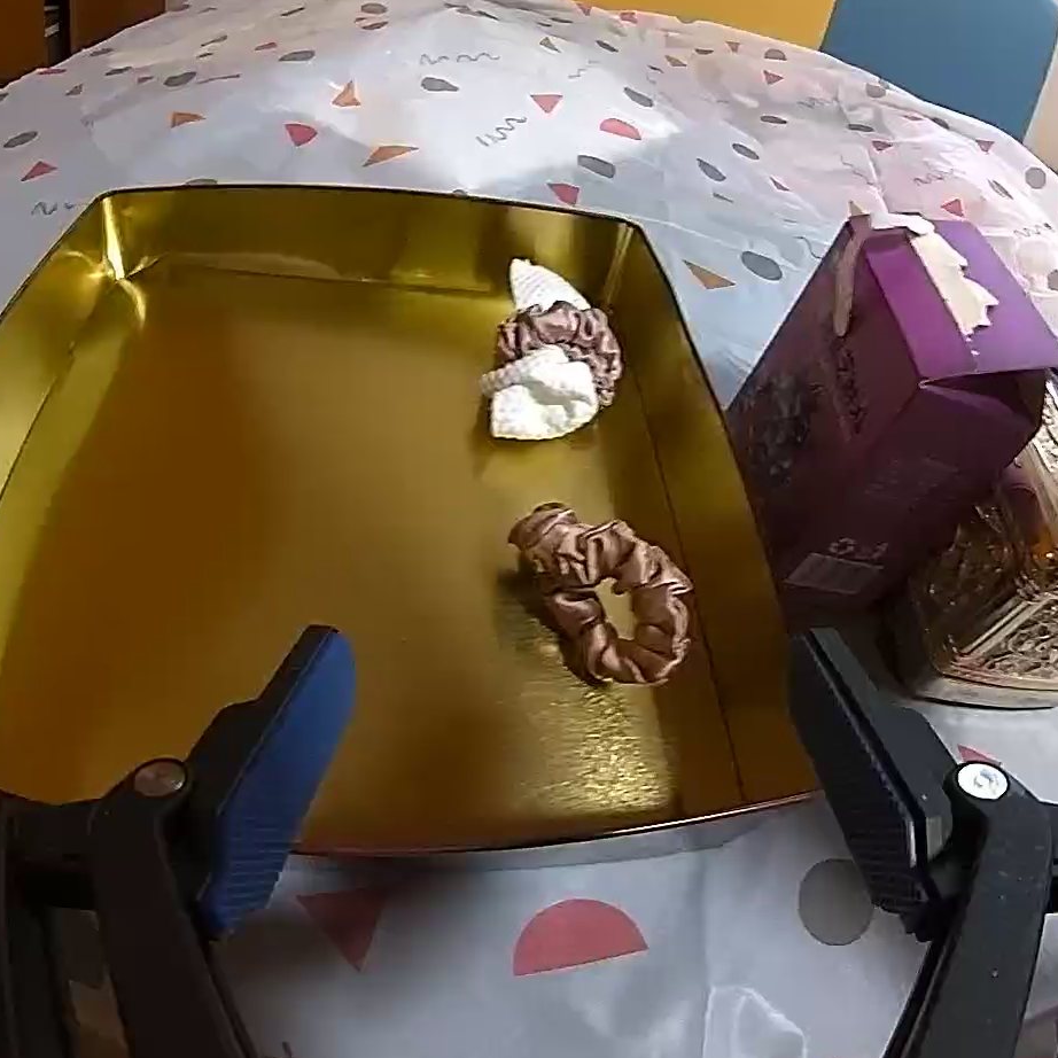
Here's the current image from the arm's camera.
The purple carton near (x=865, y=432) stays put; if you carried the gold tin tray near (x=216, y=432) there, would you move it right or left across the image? Right
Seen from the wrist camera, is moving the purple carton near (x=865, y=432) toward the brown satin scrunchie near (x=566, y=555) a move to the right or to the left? Left
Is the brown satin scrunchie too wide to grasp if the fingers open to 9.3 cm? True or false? False
